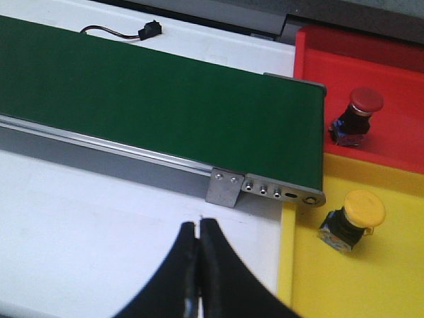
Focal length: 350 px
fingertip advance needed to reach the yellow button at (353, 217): 18.1 cm.
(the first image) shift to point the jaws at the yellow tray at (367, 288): 16.9 cm to the right / 18.2 cm down.
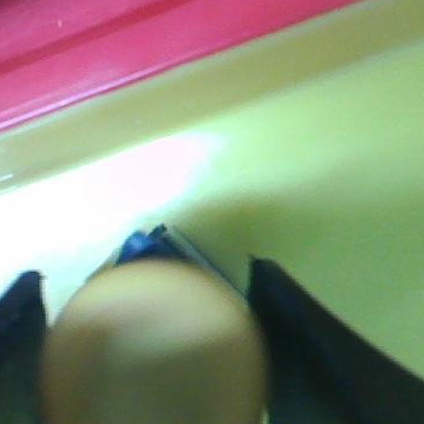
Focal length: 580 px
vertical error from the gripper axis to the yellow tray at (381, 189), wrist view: 0.5 cm up.
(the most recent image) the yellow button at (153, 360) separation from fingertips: 2.6 cm.
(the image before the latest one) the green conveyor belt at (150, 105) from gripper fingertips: 28.3 cm.
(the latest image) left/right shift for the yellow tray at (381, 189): 6.2 cm to the right.
